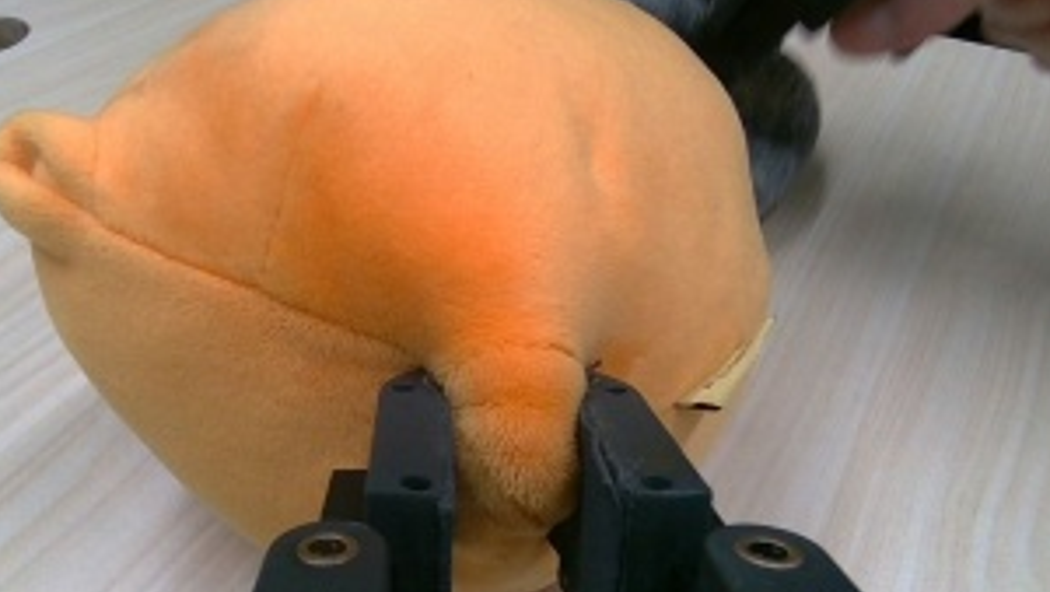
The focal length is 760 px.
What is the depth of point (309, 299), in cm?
9.6
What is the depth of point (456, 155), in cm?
9.1
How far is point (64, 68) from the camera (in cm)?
33.8
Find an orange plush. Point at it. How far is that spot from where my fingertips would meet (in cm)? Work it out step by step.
Where the fingertips would meet: pixel (502, 446), depth ~ 11.4 cm
Orange plush: pixel (407, 176), depth ~ 9.5 cm
Ahead = object depth - fingertip depth = 9.5 - 11.4 = -1.9 cm
Right of the fingertips ~ -1.3 cm
Down from the fingertips ~ -3.5 cm
Total distance = sqrt(ahead**2 + right**2 + down**2) = sqrt((-1.9)**2 + (-1.3)**2 + (-3.5)**2) = 4.2 cm
